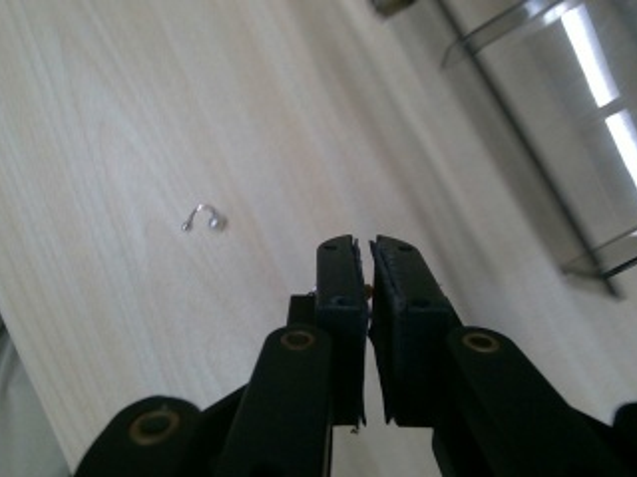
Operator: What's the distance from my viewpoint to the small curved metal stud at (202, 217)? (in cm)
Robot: about 16.7 cm
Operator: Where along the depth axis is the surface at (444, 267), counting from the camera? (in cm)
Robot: about 16.1 cm
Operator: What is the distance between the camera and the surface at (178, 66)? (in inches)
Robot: about 6.7 in
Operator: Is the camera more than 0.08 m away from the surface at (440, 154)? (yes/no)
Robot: yes
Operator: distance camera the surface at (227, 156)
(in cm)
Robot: about 16.7 cm
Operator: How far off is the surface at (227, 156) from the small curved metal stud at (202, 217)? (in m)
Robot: about 0.026 m
